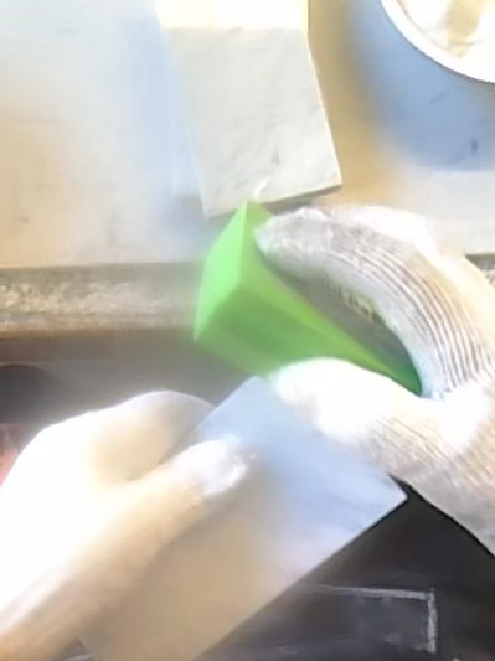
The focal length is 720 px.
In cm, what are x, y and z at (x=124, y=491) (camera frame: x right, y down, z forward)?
(-4.7, 6.1, 26.3)

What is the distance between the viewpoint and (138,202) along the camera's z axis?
449mm

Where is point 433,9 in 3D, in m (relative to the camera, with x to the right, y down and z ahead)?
(0.095, -0.162, 0.424)

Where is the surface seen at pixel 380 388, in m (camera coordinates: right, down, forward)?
(0.046, 0.022, 0.254)

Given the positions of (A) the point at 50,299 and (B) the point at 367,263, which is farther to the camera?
(A) the point at 50,299

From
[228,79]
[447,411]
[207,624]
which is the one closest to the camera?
[447,411]

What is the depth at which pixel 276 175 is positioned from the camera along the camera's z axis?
1.364ft

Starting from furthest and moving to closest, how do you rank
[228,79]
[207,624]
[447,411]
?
[228,79] → [207,624] → [447,411]

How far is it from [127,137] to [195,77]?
0.194 ft

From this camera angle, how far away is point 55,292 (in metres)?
0.443

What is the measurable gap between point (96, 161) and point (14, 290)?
0.092 m

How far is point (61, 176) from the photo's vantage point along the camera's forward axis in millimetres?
450

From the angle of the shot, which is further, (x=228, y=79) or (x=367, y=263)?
(x=228, y=79)

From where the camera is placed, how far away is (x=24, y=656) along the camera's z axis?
24.3 cm

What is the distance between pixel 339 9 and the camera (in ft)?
1.522

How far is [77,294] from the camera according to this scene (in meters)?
0.444

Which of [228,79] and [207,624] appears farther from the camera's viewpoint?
[228,79]

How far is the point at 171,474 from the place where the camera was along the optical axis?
10.95 inches

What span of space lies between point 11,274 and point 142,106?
128 mm

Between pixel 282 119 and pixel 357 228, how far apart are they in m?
0.184

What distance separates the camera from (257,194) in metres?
0.414

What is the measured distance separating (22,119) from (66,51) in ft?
0.162

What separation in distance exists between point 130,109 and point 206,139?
0.230 ft
